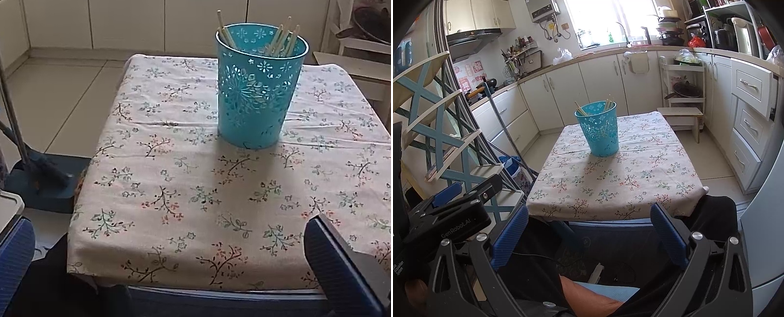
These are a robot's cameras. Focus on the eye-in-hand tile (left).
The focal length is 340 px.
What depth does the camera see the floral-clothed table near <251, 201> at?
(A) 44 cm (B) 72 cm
(A) 44 cm
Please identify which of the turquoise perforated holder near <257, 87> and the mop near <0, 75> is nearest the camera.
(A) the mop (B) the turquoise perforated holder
(B) the turquoise perforated holder
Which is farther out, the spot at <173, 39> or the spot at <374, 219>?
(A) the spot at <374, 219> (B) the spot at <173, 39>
(B) the spot at <173, 39>
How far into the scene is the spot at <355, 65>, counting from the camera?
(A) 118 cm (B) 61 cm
(A) 118 cm
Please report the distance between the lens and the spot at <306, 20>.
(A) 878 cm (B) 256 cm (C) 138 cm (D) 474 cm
(C) 138 cm
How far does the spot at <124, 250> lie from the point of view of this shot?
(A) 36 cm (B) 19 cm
(A) 36 cm
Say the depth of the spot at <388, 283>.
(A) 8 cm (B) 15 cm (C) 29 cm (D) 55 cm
(A) 8 cm
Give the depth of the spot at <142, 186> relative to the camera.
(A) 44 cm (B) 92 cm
(A) 44 cm
